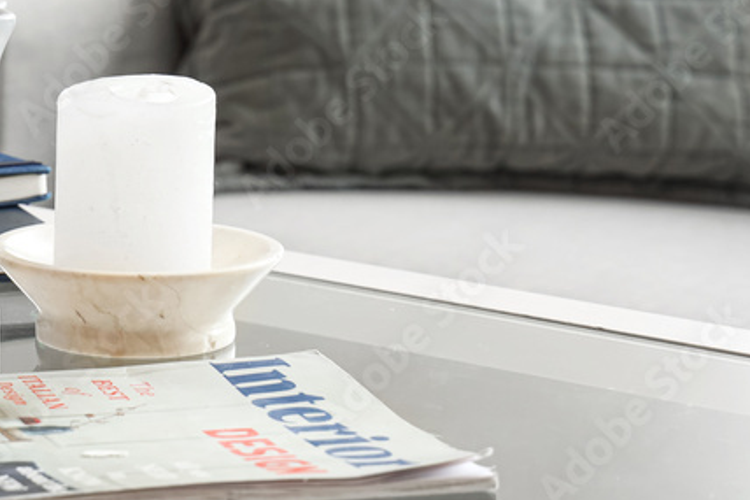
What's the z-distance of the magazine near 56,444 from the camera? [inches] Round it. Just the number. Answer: 42
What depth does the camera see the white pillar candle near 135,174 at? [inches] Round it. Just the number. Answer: 46
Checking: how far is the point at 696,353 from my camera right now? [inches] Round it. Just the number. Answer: 49
